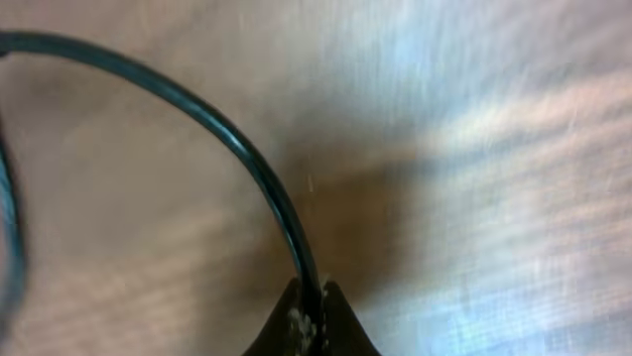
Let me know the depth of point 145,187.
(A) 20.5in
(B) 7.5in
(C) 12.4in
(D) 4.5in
(D)
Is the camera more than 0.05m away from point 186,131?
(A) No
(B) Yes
(B)
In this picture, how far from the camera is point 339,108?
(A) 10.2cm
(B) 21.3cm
(A)
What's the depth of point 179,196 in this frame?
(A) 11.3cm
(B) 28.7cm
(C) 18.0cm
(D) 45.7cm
(A)
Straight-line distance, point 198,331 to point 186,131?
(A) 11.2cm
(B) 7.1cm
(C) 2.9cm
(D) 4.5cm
(B)
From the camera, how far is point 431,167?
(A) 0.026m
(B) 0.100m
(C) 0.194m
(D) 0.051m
(B)
